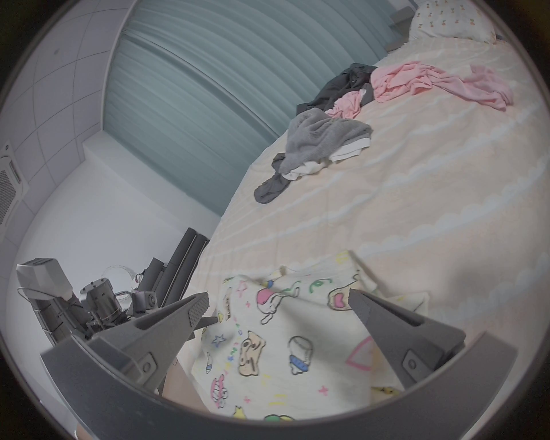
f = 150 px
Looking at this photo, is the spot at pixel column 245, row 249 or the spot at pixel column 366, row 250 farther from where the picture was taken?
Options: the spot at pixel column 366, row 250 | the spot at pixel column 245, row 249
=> the spot at pixel column 245, row 249
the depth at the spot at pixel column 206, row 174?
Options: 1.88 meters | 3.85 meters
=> 1.88 meters
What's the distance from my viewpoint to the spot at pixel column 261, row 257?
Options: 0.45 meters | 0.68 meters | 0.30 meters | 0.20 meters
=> 0.30 meters
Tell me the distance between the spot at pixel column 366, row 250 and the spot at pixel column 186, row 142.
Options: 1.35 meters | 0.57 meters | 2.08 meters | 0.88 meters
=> 2.08 meters
